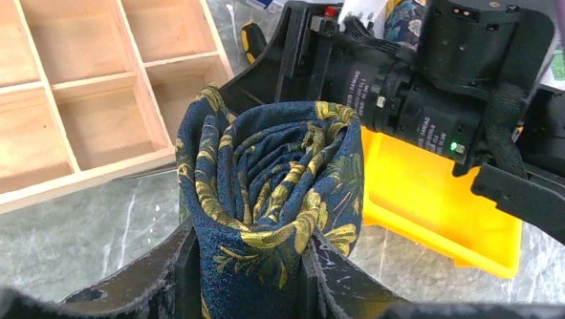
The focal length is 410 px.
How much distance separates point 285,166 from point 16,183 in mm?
288

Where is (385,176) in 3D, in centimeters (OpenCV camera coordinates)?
(12.8, 2.1, 51.4)

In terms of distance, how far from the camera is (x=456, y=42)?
0.22 meters

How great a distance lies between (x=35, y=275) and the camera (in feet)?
1.06

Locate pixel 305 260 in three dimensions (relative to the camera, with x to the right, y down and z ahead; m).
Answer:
(0.006, 0.025, 0.101)

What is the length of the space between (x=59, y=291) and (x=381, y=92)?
0.29 metres

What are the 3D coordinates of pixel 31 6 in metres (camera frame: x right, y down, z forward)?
(-0.209, -0.127, 0.338)

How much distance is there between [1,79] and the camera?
338 millimetres

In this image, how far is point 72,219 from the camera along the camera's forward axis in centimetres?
34.3

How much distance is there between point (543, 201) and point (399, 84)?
4.17 inches

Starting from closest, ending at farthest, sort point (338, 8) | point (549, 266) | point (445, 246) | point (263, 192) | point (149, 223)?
point (263, 192) → point (338, 8) → point (149, 223) → point (445, 246) → point (549, 266)

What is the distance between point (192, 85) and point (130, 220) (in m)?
0.15

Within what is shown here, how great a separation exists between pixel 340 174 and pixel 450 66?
12.9cm

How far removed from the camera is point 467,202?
1.874ft

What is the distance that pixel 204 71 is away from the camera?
411mm

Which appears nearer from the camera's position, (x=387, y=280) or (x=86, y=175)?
(x=86, y=175)

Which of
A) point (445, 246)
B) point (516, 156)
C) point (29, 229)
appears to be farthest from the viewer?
point (445, 246)

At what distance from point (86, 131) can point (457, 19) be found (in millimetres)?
307

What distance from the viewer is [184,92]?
1.349 feet

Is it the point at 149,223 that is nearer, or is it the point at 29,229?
the point at 29,229

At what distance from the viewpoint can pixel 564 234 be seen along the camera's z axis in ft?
0.80

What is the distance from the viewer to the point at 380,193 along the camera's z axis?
0.51 metres

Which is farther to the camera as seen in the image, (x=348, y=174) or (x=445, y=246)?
(x=445, y=246)
